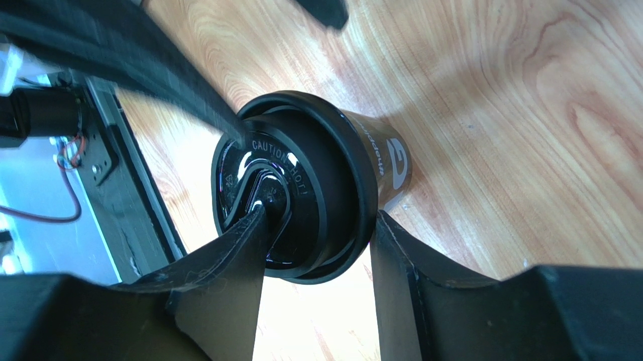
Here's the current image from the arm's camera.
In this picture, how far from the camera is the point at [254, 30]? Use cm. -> ~26.7 cm
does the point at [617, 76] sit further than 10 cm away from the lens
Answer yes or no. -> yes
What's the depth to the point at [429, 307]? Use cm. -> ~6.1 cm
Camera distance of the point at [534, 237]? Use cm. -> ~18.0 cm
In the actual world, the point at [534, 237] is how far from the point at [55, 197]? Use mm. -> ~673 mm
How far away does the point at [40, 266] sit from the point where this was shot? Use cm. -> ~61.4 cm
